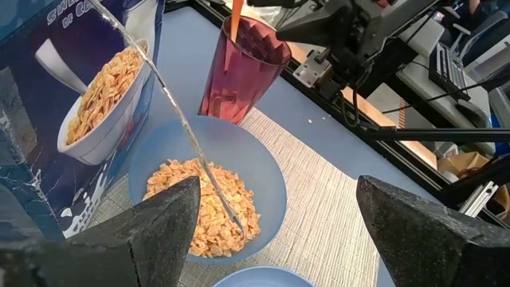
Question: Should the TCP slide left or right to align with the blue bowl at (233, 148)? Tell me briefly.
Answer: Left!

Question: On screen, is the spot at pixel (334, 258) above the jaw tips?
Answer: No.

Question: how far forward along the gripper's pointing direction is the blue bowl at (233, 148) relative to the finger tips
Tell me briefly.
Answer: 223 mm ahead.

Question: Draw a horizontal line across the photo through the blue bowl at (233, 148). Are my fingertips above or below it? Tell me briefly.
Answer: The fingertips appear below the blue bowl at (233, 148) in the photo.

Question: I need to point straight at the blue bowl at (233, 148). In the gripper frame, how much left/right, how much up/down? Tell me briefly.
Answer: The gripper should go 42 mm left and 64 mm down.

